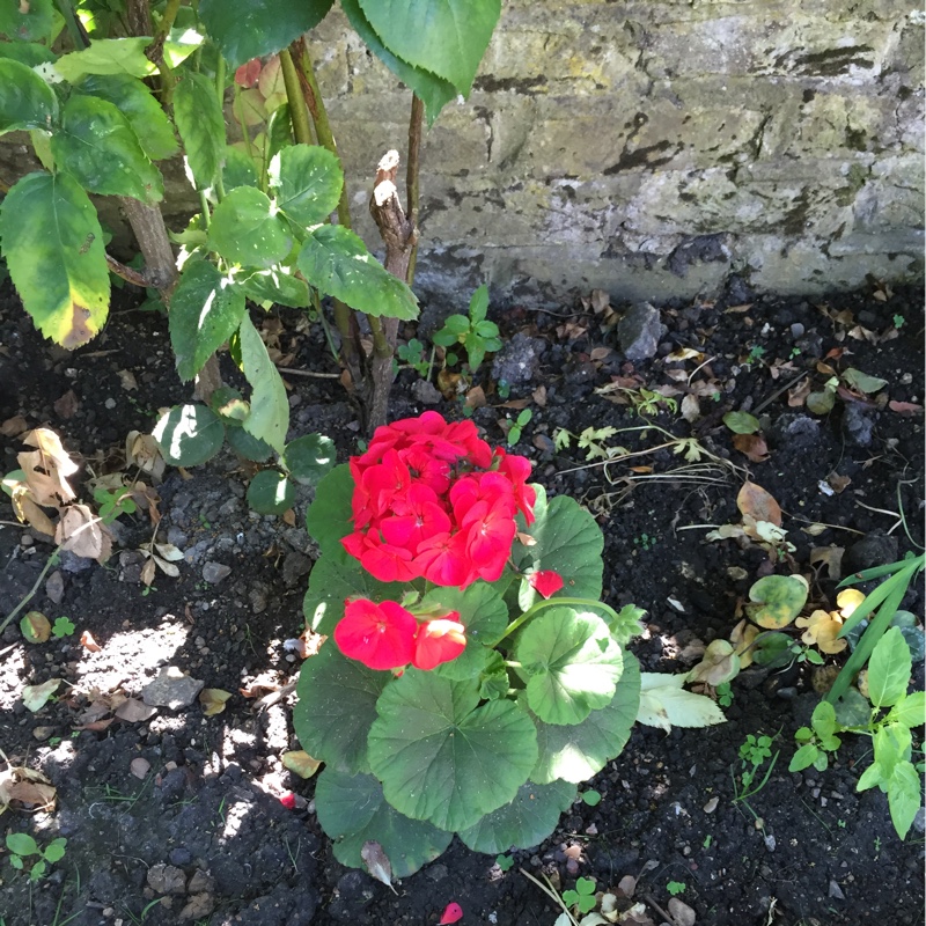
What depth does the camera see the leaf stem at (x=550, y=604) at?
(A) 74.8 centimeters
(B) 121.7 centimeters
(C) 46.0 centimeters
A

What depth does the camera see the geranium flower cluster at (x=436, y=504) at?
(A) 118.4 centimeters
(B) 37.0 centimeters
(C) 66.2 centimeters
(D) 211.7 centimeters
C

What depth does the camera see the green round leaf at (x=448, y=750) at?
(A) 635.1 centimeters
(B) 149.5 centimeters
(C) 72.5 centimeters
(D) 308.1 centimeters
C

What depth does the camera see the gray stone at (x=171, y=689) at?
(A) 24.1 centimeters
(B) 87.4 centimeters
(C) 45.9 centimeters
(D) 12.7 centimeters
B

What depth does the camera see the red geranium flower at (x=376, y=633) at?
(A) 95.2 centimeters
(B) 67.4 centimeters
B

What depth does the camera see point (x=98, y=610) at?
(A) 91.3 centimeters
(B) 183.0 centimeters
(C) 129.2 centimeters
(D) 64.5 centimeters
A

